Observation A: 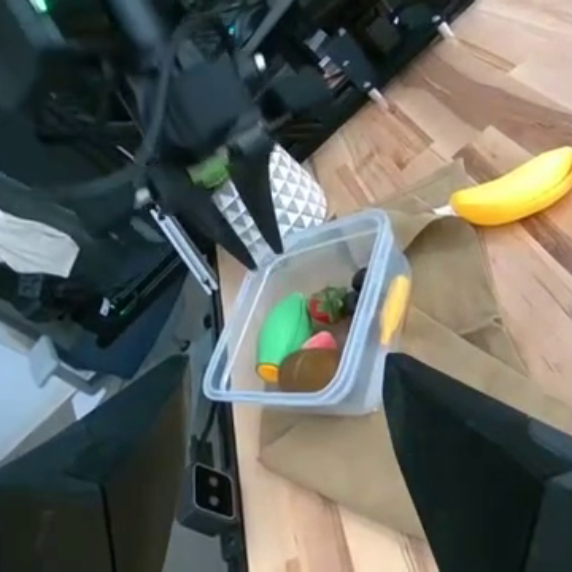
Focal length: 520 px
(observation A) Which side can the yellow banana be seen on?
Right
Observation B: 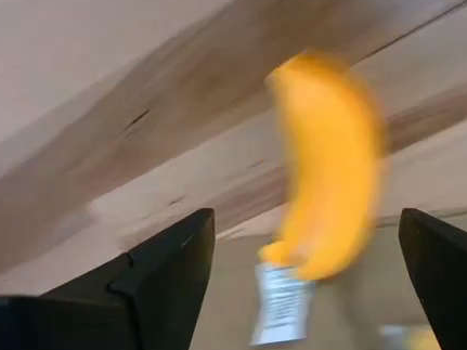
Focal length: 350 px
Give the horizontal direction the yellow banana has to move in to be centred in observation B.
Left
